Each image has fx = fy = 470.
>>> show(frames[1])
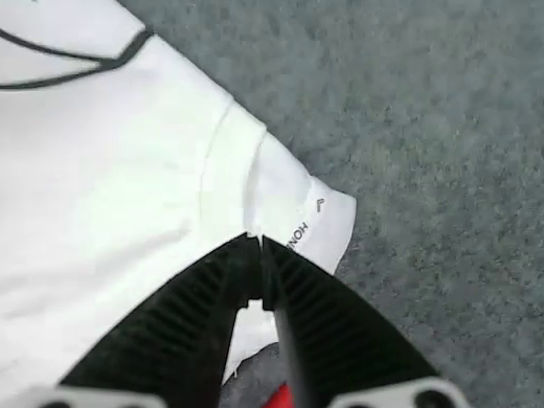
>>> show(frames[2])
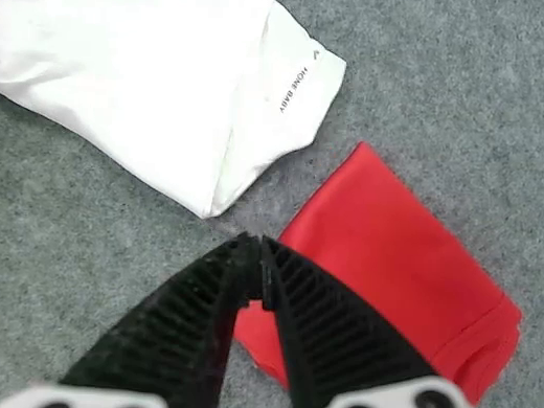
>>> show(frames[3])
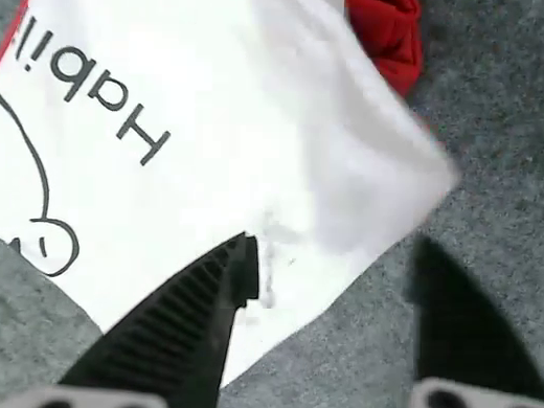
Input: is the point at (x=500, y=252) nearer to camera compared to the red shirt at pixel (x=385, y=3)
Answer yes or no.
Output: No.
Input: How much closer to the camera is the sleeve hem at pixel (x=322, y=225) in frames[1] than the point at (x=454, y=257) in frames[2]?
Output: 9.3 centimetres.
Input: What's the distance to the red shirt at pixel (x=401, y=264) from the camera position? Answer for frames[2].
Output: 30.1 centimetres.
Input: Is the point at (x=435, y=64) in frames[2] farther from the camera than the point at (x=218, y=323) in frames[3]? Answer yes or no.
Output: Yes.
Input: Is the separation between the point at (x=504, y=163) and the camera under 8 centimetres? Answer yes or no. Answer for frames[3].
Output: No.
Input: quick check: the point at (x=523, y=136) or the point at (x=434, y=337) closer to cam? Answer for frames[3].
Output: The point at (x=434, y=337).
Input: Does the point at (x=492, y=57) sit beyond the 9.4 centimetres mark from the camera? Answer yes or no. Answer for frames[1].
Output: Yes.
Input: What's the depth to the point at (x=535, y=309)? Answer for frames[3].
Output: 22.8 centimetres.
